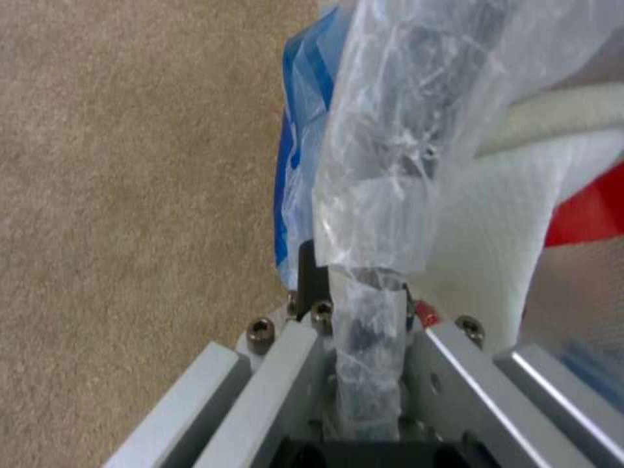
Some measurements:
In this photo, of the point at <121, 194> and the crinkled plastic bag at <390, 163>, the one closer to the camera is the crinkled plastic bag at <390, 163>.
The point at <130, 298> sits thirty-one centimetres from the camera.
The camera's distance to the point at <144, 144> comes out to thirty-four centimetres.
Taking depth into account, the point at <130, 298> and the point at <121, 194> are eight centimetres apart.
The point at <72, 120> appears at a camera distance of thirty-three centimetres.
